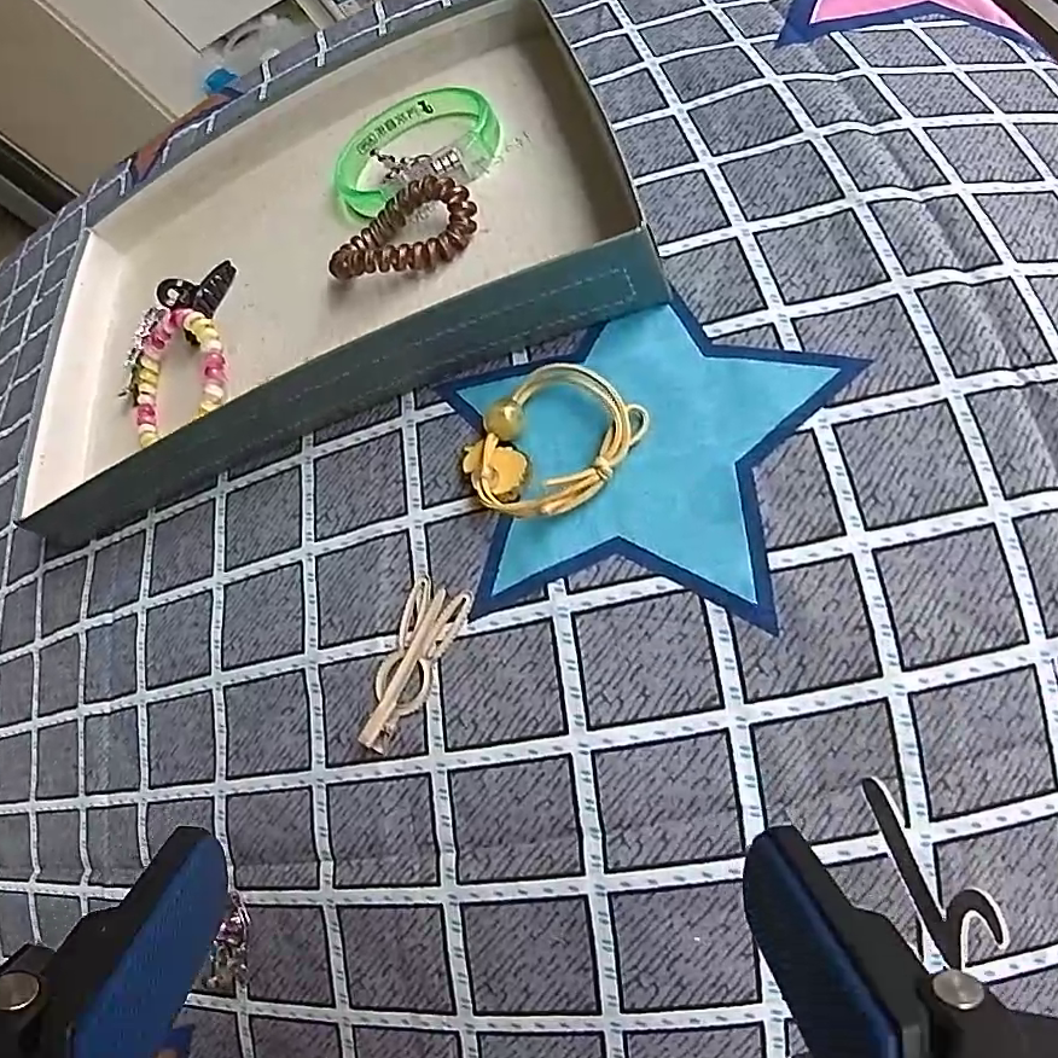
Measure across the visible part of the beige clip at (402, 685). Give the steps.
Real span ≈ 5.3 cm
Opposite edges: (373, 752), (444, 590)
Span in pixels = √((444 - 373)² + (752 - 590)²) = 177 px
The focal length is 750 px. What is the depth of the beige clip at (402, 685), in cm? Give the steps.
Distance from the camera = focal length · real span / span in pixels = 750 · 5.3 / 177 = 22.5 cm
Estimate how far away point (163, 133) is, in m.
0.405
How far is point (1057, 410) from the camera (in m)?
0.158
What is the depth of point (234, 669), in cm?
25.4
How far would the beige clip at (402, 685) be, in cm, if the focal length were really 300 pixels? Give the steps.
Distance from the camera = focal length · real span / span in pixels = 300 · 5.3 / 177 = 9.0 cm
